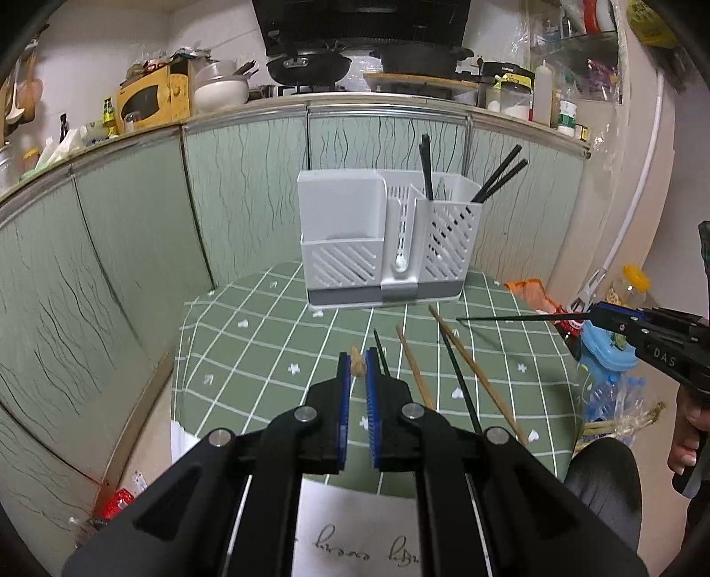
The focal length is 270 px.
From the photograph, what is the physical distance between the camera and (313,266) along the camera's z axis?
13.64 inches

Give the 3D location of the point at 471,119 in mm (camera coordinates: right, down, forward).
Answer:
(318, -480, 583)

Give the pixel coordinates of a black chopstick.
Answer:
(524, 318)

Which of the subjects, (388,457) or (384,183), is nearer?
(388,457)

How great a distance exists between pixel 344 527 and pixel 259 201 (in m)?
0.87

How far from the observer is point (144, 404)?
24.53 inches

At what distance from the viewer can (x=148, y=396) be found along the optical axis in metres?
0.65

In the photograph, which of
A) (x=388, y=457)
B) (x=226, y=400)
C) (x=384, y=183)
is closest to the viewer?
(x=388, y=457)

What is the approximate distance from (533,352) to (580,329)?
1.423 ft

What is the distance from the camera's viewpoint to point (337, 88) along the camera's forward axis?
99.0 cm

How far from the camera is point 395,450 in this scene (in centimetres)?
6.5

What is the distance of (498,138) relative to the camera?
59.7 cm

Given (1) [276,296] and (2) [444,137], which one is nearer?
(1) [276,296]

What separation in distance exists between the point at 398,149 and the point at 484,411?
68.0 cm

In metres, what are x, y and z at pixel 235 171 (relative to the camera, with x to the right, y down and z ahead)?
(-0.383, -0.397, 0.750)

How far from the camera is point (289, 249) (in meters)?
0.91

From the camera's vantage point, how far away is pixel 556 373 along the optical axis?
11.51 inches

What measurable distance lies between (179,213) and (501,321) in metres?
0.98
